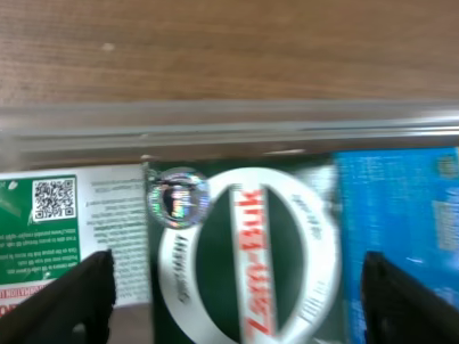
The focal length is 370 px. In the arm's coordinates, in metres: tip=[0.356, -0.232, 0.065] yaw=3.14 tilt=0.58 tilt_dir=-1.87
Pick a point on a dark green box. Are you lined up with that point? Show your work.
Dark green box: at (239, 264)
Spot straight below the gripper: (226, 256)
Offset right in the image ≈ 0.004 m
Offset up in the image ≈ -0.002 m
Image right, in the arm's axes = (cos(yaw), sin(yaw)) = (cos(3.14), sin(3.14)) = (-1.000, 0.002)
Image up, in the arm's axes = (-sin(yaw), cos(yaw)) = (-0.002, -1.000)
Move = offset right × image right + offset up × image up = 0.004 × (-1.000, 0.002) + (-0.002) × (-0.002, -1.000) = (-0.004, 0.002) m
Target = tip + move = (0.356, -0.232) + (-0.004, 0.002) = (0.352, -0.230) m
Distance to move = √((-0.004)² + 0.002²) = 0.004 m
Lined up (within 0.02 m)? 0.004 < 0.02, so yes
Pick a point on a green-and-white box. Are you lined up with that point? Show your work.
Green-and-white box: at (34, 231)
Spot straight below the gripper: (226, 256)
Offset right in the image ≈ -0.060 m
Offset up in the image ≈ 0.005 m
Image right, in the arm's axes = (cos(yaw), sin(yaw)) = (cos(3.14), sin(3.14)) = (-1.000, 0.002)
Image up, in the arm's axes = (-sin(yaw), cos(yaw)) = (-0.002, -1.000)
Move = offset right × image right + offset up × image up = -0.060 × (-1.000, 0.002) + 0.005 × (-0.002, -1.000) = (0.060, -0.005) m
Target = tip + move = (0.356, -0.232) + (0.060, -0.005) = (0.416, -0.237) m
Distance to move = √(0.060² + (-0.005)²) = 0.060 m
Lined up (within 0.02 m)? 0.060 ≥ 0.02, so no
